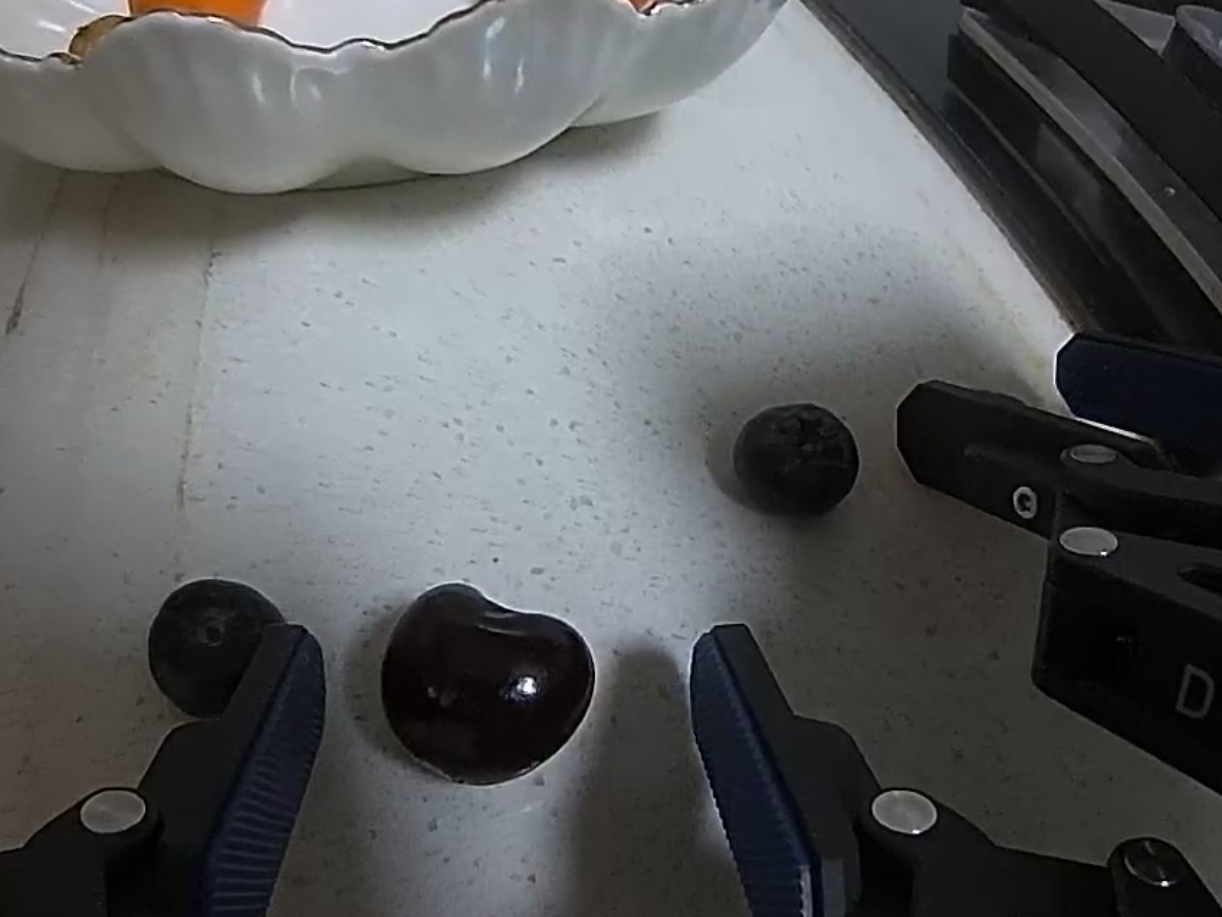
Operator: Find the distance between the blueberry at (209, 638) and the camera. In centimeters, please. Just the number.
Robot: 12.3
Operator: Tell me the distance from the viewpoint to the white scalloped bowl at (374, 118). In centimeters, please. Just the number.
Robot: 15.7
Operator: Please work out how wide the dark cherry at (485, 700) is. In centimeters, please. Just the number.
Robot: 2.8
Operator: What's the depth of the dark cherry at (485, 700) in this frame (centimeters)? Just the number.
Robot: 11.1
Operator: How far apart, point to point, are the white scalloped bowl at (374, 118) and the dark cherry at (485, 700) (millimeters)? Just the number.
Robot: 106
